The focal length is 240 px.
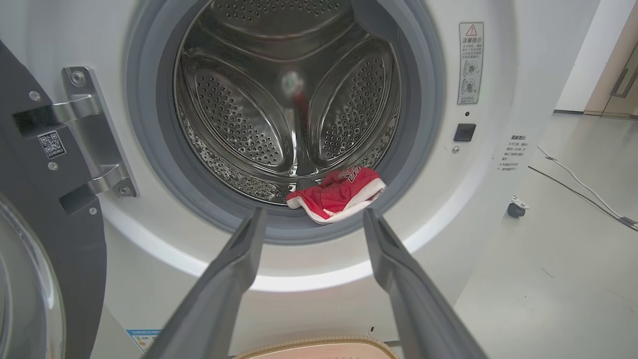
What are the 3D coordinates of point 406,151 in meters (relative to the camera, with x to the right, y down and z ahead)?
(0.104, -0.048, 0.292)

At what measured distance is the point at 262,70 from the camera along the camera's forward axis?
51.8cm

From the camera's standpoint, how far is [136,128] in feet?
0.820

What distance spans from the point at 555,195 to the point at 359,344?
1342 mm

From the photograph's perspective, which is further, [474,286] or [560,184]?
[560,184]

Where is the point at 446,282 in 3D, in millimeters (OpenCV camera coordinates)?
(218, 157, 416)

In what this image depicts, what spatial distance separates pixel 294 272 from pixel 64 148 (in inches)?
11.84

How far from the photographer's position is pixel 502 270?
793 mm

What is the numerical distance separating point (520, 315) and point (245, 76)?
3.108ft

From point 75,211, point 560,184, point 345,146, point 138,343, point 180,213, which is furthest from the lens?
point 560,184

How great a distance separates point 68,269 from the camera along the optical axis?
20.6 cm

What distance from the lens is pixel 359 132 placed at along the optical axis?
628mm

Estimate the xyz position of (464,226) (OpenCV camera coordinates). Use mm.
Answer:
(209, 50, 350)

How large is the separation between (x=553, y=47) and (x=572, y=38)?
22 millimetres

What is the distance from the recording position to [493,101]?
0.264 meters

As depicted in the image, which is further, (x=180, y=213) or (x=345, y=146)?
(x=345, y=146)

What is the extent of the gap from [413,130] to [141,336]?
0.528 metres

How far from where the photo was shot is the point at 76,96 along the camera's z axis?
0.714 ft

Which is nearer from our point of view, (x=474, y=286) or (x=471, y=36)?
(x=471, y=36)

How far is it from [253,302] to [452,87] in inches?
15.92

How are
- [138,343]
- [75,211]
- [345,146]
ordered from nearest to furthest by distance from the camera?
[75,211] < [138,343] < [345,146]

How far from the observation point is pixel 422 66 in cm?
24.6

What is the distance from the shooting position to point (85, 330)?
0.741 feet
